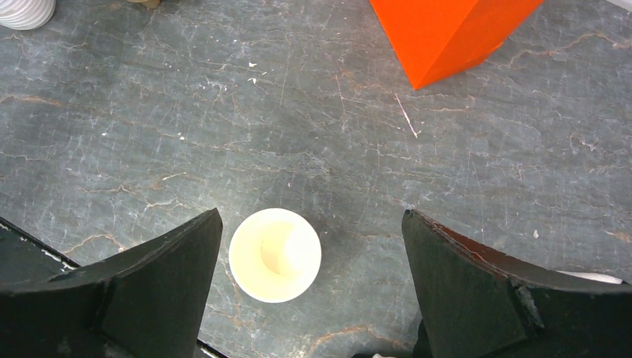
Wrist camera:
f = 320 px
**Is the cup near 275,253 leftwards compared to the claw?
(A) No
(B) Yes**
(B) Yes

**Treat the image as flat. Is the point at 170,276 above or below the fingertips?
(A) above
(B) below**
(B) below

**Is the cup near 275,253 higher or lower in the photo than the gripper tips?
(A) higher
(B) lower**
(B) lower

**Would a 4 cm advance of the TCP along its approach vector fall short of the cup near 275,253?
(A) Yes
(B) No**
(A) Yes

